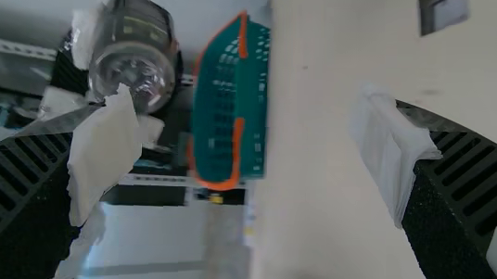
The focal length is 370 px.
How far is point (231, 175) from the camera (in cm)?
91.5
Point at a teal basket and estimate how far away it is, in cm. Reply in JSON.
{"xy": [226, 154], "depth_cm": 93.7}
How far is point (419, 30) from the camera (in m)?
0.432
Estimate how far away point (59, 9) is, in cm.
106.0
